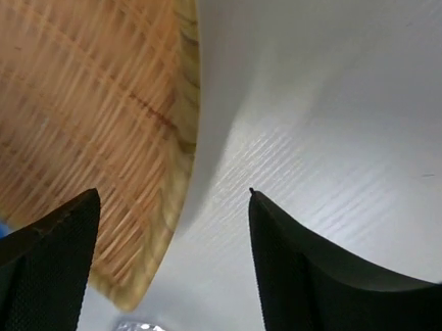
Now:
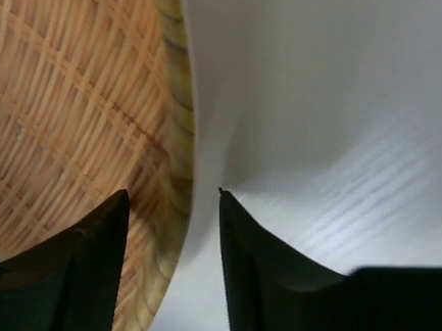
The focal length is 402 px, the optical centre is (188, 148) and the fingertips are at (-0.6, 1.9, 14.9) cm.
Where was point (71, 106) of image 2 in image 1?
[93, 97]
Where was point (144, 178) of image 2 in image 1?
[153, 150]
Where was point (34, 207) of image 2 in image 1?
[52, 186]
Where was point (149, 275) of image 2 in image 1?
[156, 230]
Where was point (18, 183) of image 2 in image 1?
[39, 165]
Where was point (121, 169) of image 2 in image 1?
[133, 147]
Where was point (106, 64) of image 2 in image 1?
[127, 61]
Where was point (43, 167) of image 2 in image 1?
[63, 150]
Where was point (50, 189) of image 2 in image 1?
[68, 169]
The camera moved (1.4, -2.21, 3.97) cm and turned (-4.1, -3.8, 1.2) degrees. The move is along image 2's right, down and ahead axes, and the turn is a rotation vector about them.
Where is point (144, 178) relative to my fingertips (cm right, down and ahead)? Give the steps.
Same point in image 1: (153, 150)
Lens distortion: small
With the camera's turn undone = (153, 150) rotated by (4.1, 3.8, -1.2) degrees = (179, 122)
Parallax in y = 122 - 178 = -56 px
Pixels from centre = 122 - 148 = -26 px
Depth = (focal length · move down - pixels from centre · move ahead) / parallax = (402 · (-2.21) - (-26) · 3.97) / (-56) = (-888.42 - (-103.22)) / (-56) = -785.2 / (-56) = 14.0 cm
Right of the camera = (x - centre x) · depth / focal length = (144 - 188) · 14.0 / 402 = -1.5 cm
Down from the camera = (y - centre y) · depth / focal length = (178 - 148) · 14.0 / 402 = 1.0 cm
From the fingertips = (right, down, depth) - fingertips = (-1.5, 1.0, 14.0) - (-0.6, 1.9, 14.9) = (-0.9, -0.9, -0.9) cm
Between the fingers? maybe
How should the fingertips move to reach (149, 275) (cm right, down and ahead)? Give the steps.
Same point in image 1: (156, 230)
Lens distortion: small
With the camera's turn undone = (156, 230) rotated by (4.1, 3.8, -1.2) degrees = (184, 201)
Parallax in y = 201 - 275 = -74 px
Pixels from centre = 201 - 148 = 53 px
Depth = (focal length · move down - pixels from centre · move ahead) / parallax = (402 · (-2.21) - 53 · 3.97) / (-74) = (-888.42 - 210.41) / (-74) = -1098.83 / (-74) = 14.8 cm
Right of the camera = (x - centre x) · depth / focal length = (149 - 188) · 14.8 / 402 = -1.4 cm
Down from the camera = (y - centre y) · depth / focal length = (275 - 148) · 14.8 / 402 = 4.7 cm
From the fingertips = (right, down, depth) - fingertips = (-1.4, 4.7, 14.8) - (-0.6, 1.9, 14.9) = (-0.8, 2.8, -0.1) cm
Between the fingers? no
